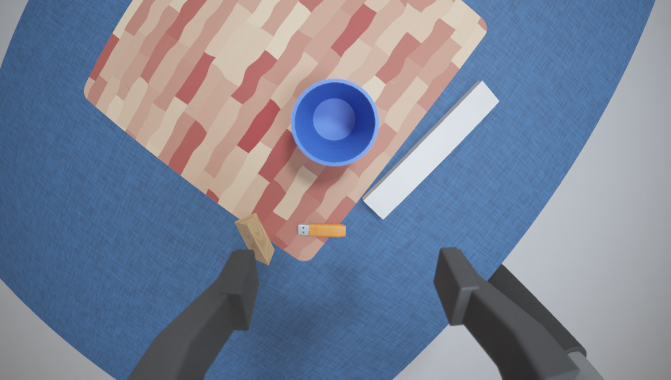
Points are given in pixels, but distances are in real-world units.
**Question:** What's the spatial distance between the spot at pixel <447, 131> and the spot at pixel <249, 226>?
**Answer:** 0.23 m

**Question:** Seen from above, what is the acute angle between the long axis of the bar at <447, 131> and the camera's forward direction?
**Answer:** 47 deg

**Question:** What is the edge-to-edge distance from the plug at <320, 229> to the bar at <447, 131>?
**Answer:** 0.03 m

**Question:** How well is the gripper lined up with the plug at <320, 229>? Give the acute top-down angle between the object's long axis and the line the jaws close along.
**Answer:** 2 deg

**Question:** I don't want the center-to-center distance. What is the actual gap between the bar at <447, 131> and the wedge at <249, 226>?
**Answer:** 0.12 m

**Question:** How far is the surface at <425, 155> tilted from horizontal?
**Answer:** 0 deg

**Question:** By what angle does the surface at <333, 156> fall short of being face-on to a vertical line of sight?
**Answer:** 82 deg

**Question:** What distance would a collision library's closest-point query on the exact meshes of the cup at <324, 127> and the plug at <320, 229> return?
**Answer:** 0.09 m

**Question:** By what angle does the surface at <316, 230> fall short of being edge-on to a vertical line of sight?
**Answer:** 90 deg

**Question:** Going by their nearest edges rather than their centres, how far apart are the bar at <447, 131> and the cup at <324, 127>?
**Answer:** 0.05 m

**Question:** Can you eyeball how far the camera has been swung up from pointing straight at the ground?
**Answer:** 13 deg

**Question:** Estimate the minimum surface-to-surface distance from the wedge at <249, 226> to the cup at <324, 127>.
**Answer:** 0.10 m

